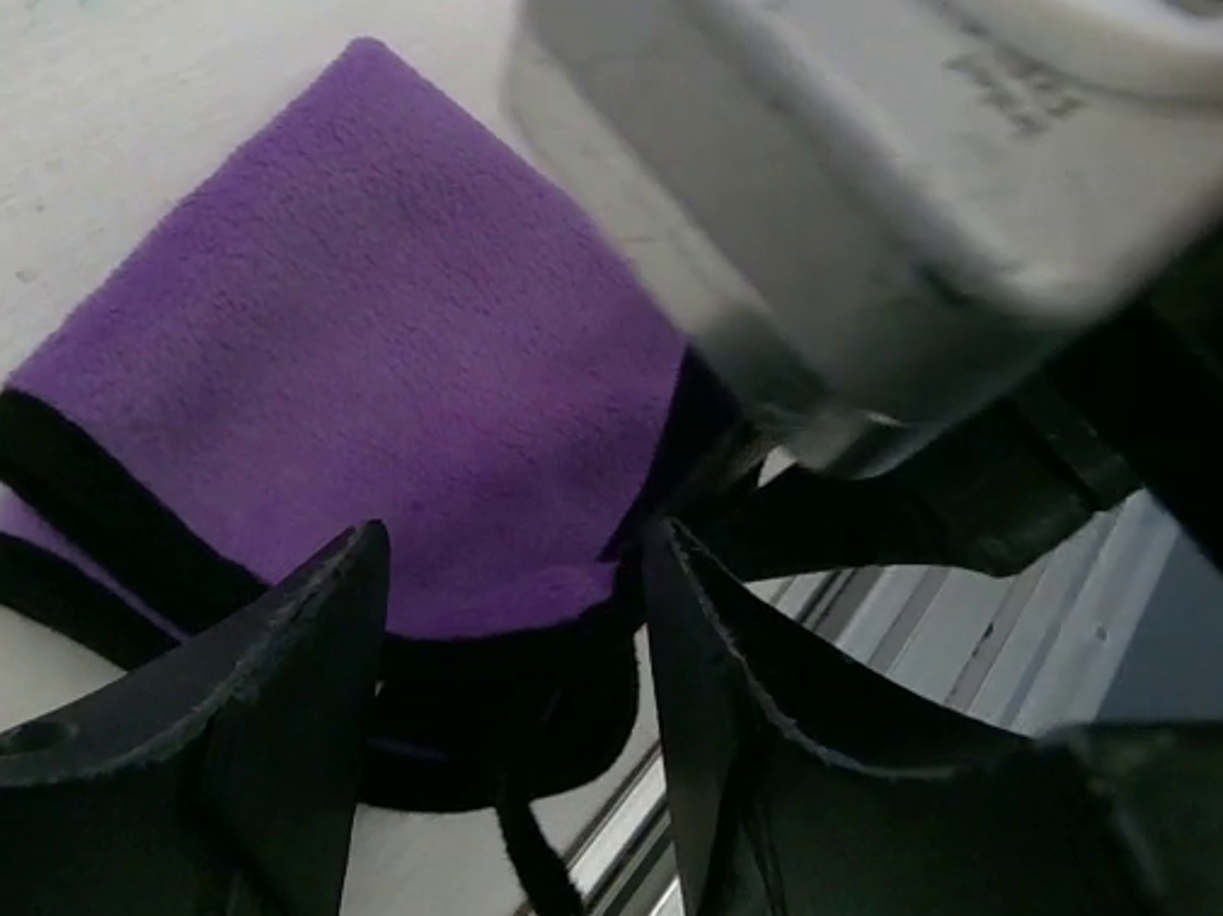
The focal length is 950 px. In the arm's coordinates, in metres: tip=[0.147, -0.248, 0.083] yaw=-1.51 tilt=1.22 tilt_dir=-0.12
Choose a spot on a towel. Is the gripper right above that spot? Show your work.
Towel: pixel (374, 323)
Going straight down, the gripper lands at: (405, 579)
Offset right in the image ≈ -0.011 m
Offset up in the image ≈ 0.056 m
Image right, in the arm's axes = (cos(yaw), sin(yaw)) = (cos(-1.51), sin(-1.51)) = (0.061, -0.998)
Image up, in the arm's axes = (-sin(yaw), cos(yaw)) = (0.998, 0.061)
Move = offset right × image right + offset up × image up = -0.011 × (0.061, -0.998) + 0.056 × (0.998, 0.061) = (0.055, 0.014) m
New position = tip + move = (0.147, -0.248) + (0.055, 0.014) = (0.202, -0.234) m
Length of the move = √(0.055² + 0.014²) = 0.057 m
Lined up (within 0.02 m)? 0.057 ≥ 0.02, so no
